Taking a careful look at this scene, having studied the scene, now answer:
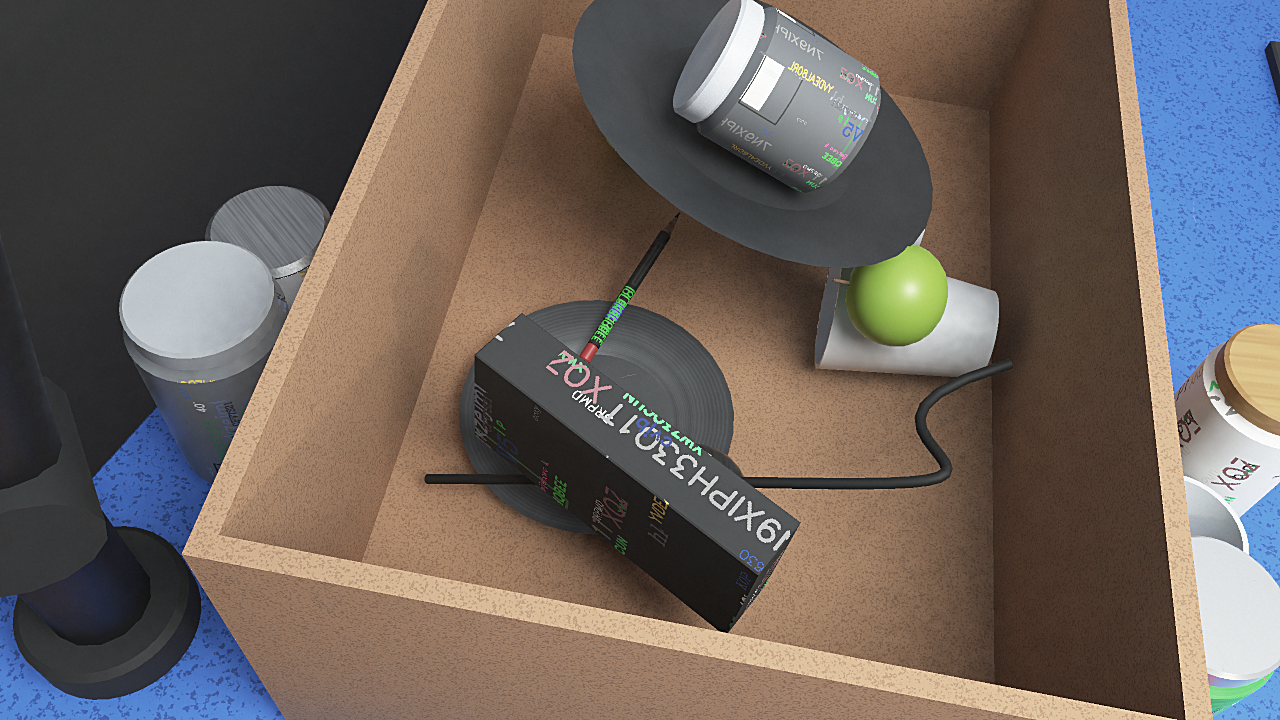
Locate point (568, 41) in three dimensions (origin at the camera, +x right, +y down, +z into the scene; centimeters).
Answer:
(-6.0, -26.8, 94.4)

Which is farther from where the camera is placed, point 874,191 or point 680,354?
point 680,354

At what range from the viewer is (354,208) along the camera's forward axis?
539 millimetres

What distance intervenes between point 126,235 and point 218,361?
394 mm

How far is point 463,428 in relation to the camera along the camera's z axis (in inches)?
27.90

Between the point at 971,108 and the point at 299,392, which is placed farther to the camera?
the point at 971,108

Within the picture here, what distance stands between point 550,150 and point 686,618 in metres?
0.390

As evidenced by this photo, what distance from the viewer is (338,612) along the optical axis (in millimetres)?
457

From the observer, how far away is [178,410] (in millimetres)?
615

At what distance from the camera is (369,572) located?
436 millimetres

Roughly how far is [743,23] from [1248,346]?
33.3cm

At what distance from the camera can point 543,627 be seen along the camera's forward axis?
0.432 metres

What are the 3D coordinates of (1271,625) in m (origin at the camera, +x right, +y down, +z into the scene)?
(0.299, 0.126, 0.531)

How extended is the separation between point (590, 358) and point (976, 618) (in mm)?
293

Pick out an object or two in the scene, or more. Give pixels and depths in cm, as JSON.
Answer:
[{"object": "box", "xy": [627, 473], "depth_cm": 54.2}]

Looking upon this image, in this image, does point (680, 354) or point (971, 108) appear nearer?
point (680, 354)

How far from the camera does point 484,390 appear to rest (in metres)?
0.589

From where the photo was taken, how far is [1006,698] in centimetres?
42.5
